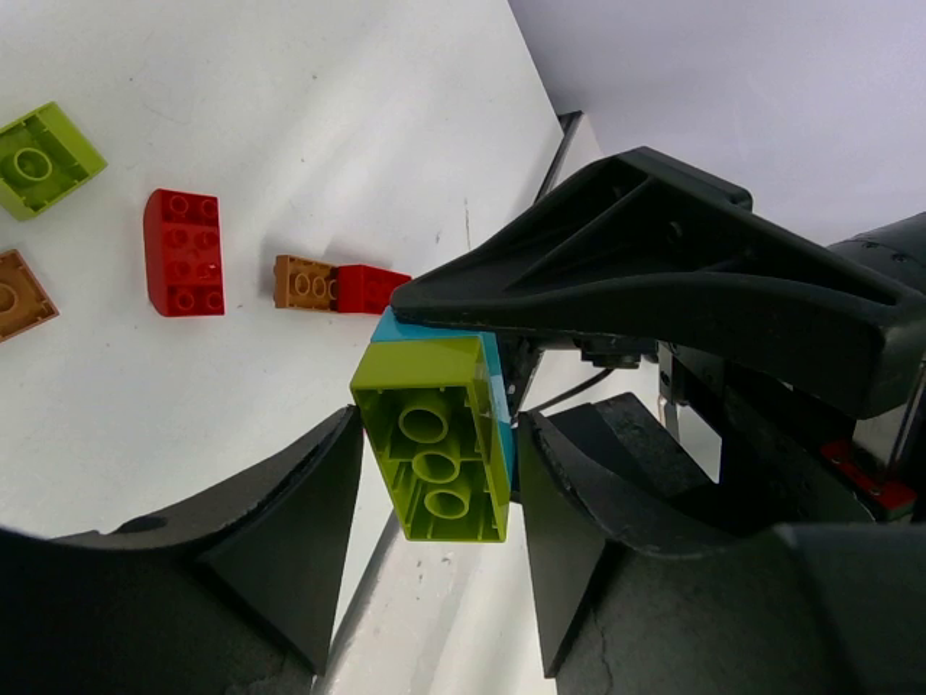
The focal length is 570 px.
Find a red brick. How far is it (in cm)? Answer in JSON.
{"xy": [184, 251], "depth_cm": 28.7}
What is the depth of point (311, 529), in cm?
10.1
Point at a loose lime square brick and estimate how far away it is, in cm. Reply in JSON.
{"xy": [44, 157], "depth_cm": 23.6}
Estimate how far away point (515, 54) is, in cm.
57.6
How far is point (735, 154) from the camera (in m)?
0.666
